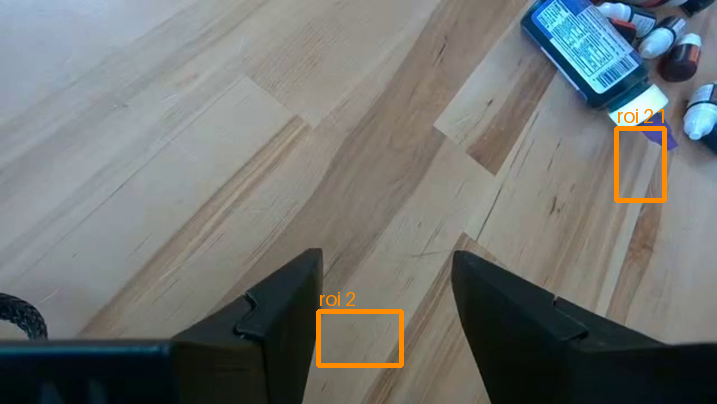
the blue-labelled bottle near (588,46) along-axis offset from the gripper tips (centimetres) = 13.8
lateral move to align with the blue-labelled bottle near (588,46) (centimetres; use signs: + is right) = 12.5
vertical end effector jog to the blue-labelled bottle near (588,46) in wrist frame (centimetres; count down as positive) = -7.1
